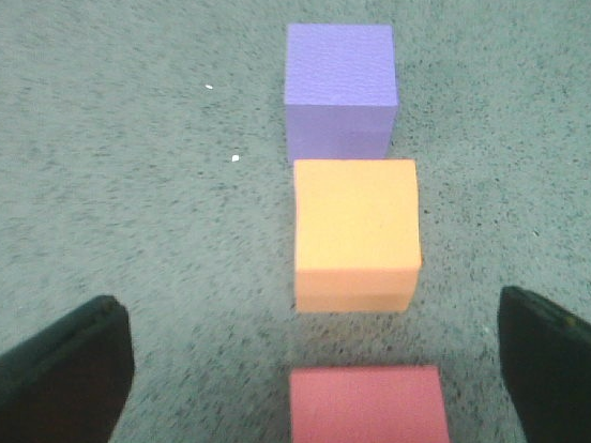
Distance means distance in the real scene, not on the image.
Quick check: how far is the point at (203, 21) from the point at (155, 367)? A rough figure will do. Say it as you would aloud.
Two hundred fifty-two millimetres.
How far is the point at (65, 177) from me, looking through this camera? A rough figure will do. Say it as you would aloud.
Three hundred thirty millimetres.
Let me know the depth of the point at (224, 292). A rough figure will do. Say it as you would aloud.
Two hundred ninety-two millimetres.
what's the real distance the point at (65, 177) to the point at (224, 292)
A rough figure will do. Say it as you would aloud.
One hundred twenty-eight millimetres.
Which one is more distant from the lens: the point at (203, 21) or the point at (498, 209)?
The point at (203, 21).
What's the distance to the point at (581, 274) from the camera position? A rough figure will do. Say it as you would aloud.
Two hundred ninety-three millimetres.
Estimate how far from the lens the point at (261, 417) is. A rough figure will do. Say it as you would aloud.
Two hundred sixty-one millimetres.
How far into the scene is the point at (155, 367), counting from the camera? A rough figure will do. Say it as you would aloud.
Two hundred seventy-four millimetres.
